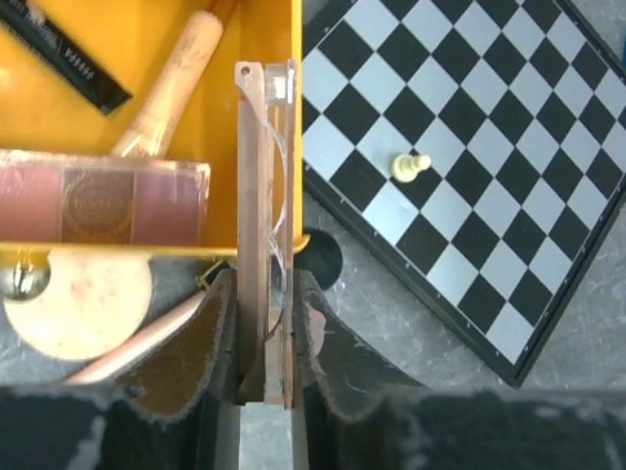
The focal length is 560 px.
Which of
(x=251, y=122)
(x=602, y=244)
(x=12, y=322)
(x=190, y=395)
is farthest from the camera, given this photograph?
(x=602, y=244)

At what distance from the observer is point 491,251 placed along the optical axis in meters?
0.458

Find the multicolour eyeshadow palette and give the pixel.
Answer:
(265, 209)

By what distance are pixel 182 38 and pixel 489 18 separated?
30.8 cm

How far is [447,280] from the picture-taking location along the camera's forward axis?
0.439 m

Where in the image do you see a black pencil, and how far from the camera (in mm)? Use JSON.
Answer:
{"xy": [38, 13], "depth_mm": 243}

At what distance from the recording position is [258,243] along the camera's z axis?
0.108 metres

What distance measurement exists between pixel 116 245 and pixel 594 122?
44.7cm

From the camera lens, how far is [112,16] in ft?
0.894

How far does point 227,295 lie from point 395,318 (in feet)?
1.112

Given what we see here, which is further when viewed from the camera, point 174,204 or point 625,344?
point 625,344

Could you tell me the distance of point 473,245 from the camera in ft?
1.481

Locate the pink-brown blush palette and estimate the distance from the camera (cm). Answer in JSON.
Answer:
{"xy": [92, 196], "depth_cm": 24.9}

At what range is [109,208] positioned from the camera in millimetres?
252

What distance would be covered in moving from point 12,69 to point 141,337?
180mm

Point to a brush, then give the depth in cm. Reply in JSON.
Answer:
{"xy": [172, 80], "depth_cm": 26.8}

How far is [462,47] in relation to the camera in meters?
0.462

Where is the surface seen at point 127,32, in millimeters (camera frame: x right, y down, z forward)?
(-95, -104, 275)

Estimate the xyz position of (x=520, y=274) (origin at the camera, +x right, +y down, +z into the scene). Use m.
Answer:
(0.168, 0.032, 0.469)

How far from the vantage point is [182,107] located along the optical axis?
10.71 inches

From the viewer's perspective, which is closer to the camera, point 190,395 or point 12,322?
point 190,395
